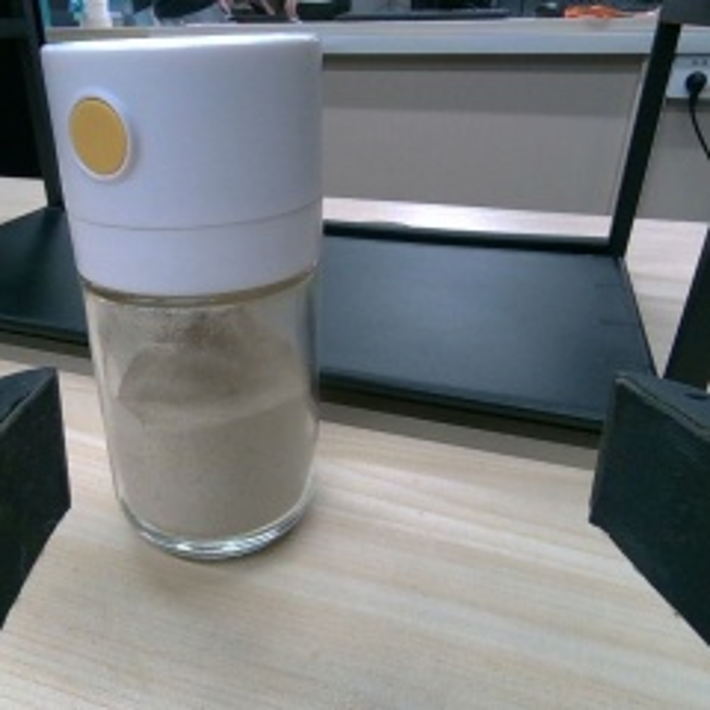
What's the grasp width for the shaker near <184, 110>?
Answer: about 51 millimeters
